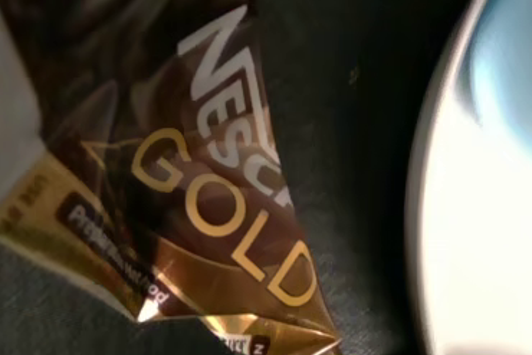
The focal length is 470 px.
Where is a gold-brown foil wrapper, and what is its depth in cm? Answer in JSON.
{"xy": [147, 210], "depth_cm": 9.0}
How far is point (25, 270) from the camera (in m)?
0.089
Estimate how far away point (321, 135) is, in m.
0.106
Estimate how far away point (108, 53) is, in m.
0.086
